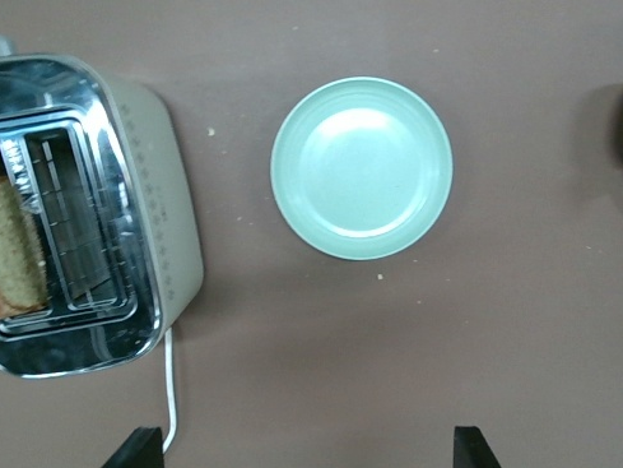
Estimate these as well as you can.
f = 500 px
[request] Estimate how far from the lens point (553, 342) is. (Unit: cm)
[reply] 60.3 centimetres
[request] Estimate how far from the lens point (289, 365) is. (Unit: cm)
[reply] 60.5 centimetres
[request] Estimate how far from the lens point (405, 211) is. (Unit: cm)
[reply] 56.6 centimetres
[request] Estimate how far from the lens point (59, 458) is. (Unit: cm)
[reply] 62.3 centimetres
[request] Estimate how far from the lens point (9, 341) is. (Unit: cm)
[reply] 40.4 centimetres
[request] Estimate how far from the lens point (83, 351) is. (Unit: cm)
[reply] 40.8 centimetres
